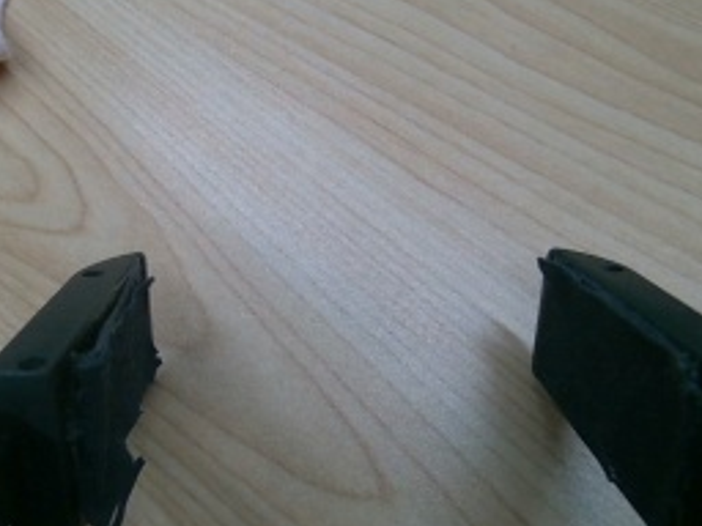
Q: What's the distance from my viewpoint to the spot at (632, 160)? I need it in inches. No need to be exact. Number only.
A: 5
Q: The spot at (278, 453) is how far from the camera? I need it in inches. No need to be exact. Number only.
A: 4
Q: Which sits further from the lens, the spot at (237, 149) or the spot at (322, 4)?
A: spot at (322, 4)
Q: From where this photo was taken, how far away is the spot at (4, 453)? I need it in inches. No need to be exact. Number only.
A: 2
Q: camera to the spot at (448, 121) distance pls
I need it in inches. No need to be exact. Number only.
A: 5
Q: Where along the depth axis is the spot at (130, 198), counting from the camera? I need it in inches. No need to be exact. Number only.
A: 5
